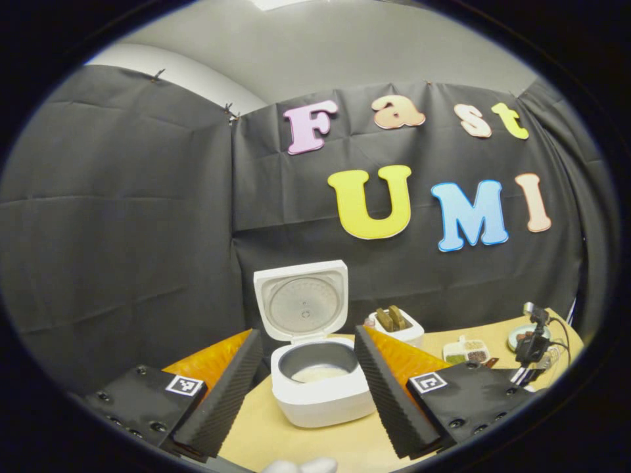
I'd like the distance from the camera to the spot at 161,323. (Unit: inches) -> about 22.7 in
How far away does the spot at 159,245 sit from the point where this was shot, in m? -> about 0.640 m
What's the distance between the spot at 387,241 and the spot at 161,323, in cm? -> about 99.2 cm
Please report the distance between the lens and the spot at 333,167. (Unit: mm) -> about 906 mm
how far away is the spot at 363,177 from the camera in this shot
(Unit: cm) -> about 85.2 cm
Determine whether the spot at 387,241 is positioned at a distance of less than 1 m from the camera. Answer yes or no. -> yes
